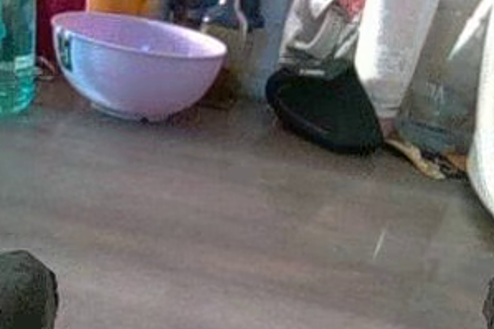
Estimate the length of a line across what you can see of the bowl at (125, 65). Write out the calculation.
Real size ≈ 12.2 cm
Edge pixels: (56, 52), (212, 83)
Apparent size = sqrt((212 - 56)^2 + (83 - 52)^2) = 159 px
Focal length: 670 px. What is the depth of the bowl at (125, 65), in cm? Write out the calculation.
Distance = focal length * real size / apparent size = 670 * 12.2 / 159 = 51.4 cm
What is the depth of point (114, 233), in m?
0.360
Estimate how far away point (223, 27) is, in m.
0.591
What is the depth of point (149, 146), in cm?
49.1
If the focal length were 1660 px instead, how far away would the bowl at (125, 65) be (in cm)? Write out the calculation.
Distance = focal length * real size / apparent size = 1660 * 12.2 / 159 = 127.4 cm
